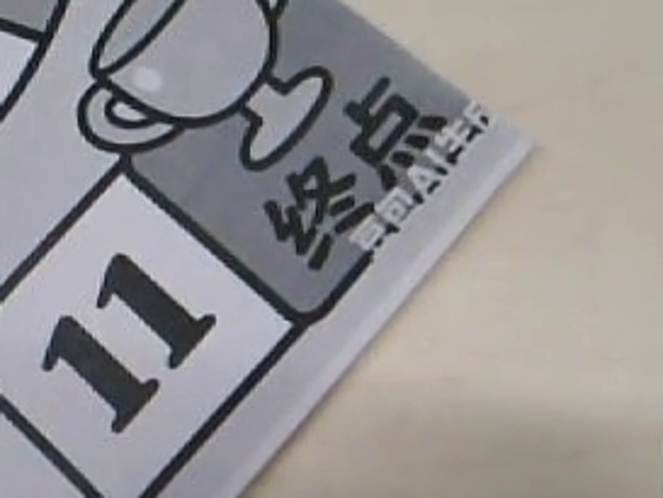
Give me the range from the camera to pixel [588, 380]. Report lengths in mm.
193mm, roughly.

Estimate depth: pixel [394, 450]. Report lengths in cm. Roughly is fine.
20cm, roughly.

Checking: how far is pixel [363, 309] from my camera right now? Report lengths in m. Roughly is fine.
About 0.20m from the camera.

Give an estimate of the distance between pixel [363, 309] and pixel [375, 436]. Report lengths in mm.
~21mm

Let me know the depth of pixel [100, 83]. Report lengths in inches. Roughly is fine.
Estimated at 9in.

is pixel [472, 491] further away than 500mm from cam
nope

